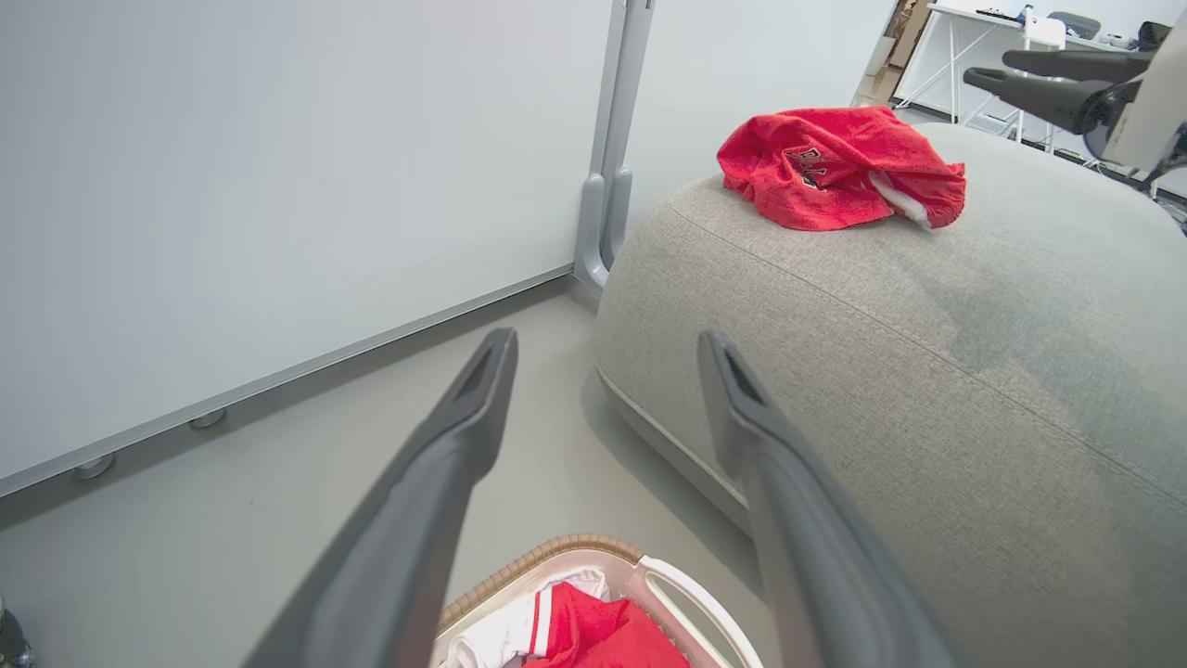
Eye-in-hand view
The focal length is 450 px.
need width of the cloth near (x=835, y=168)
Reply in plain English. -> The cloth near (x=835, y=168): about 4.4 inches.
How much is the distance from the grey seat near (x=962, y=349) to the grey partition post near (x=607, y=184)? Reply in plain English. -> Best guess: 22.1 inches.
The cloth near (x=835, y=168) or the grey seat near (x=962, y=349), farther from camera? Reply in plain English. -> The cloth, I'd say.
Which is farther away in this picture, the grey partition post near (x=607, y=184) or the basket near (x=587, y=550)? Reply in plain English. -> The grey partition post lies farther out.
